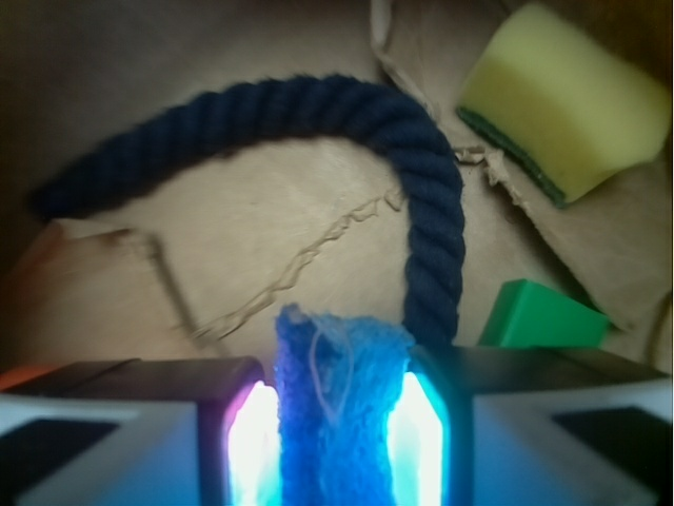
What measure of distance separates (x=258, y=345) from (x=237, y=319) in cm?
1.1

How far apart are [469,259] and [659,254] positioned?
0.063m

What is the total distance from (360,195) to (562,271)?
0.070 m

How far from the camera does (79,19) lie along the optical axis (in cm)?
9.2

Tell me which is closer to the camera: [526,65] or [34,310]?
[526,65]

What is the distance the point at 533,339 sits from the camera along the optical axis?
0.280 ft

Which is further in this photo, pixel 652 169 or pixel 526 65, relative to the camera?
pixel 652 169

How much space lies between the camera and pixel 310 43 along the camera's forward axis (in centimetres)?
11.7

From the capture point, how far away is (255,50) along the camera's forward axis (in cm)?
11.7

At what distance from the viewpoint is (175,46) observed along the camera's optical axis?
0.365 ft

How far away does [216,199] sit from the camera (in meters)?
0.117

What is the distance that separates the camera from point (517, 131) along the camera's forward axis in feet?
0.322

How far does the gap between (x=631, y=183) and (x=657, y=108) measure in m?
0.030

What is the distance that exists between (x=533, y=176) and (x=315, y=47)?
84mm

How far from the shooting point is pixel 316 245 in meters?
0.115

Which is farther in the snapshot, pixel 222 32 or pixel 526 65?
pixel 222 32

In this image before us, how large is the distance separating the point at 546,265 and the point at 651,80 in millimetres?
63

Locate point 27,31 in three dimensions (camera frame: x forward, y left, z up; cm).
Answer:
(8.4, 8.1, 6.3)

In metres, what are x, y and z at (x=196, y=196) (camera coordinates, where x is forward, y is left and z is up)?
(0.117, 0.042, 0.021)

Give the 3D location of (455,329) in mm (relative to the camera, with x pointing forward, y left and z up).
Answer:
(100, -39, -21)

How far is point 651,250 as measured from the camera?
0.103 metres
